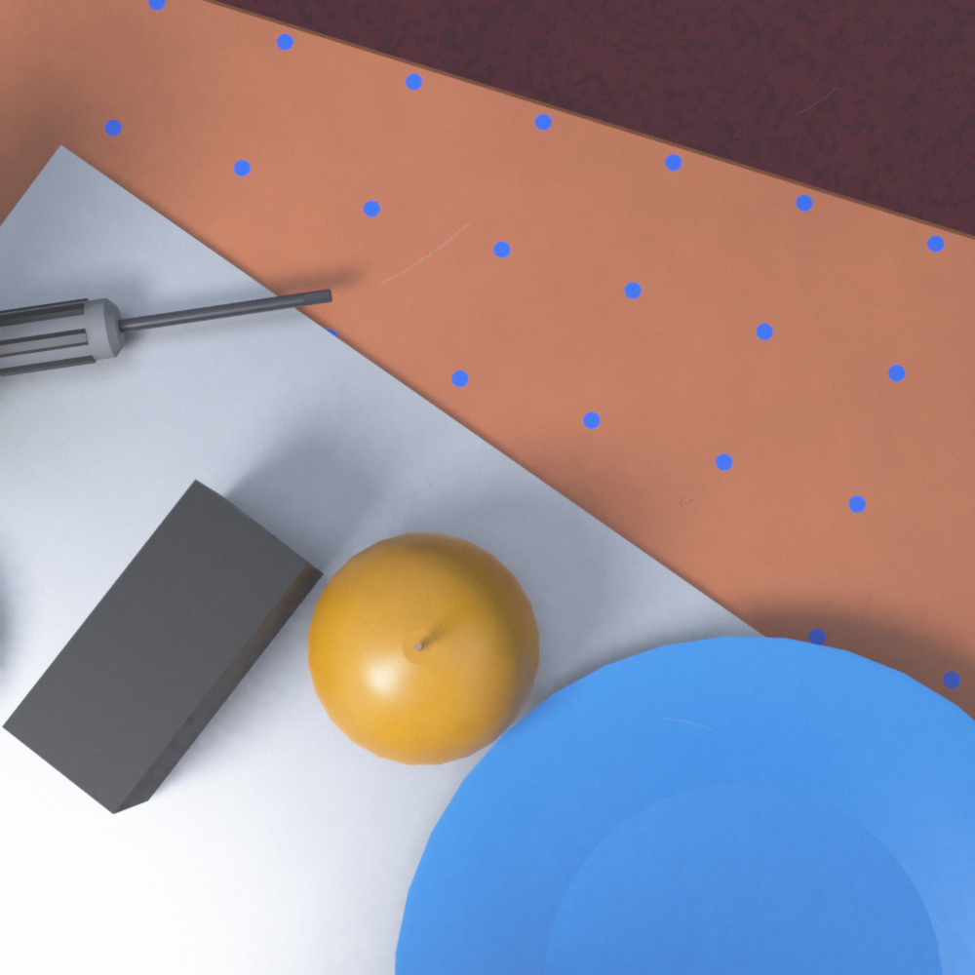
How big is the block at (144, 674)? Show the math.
Physical size ≈ 10.1 cm
Edges: (64, 777), (259, 526)
Apparent size = √((259 - 64)² + (777 - 526)²) = 318 px
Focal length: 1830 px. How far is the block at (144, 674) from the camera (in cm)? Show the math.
Distance = focal length × physical size / apparent size = 1830 × 10.1 / 318 = 58.1 cm
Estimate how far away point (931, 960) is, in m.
0.633
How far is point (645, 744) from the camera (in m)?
0.634
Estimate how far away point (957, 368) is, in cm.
65.9
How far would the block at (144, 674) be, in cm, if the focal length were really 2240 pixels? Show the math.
Distance = focal length × physical size / apparent size = 2240 × 10.1 / 318 = 71.1 cm
